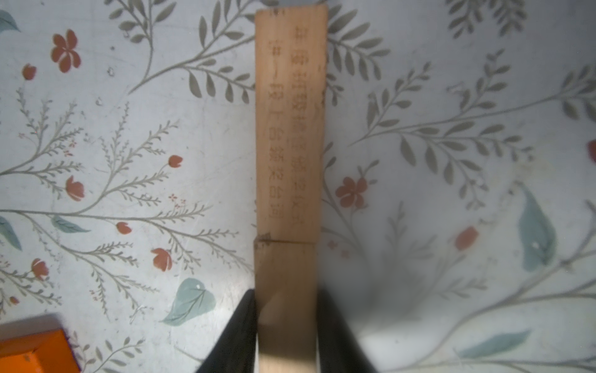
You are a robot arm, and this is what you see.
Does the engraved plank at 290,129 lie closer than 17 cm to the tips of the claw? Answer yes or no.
yes
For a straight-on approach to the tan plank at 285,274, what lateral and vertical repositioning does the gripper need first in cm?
Go 0.2 cm left and 2.3 cm up.
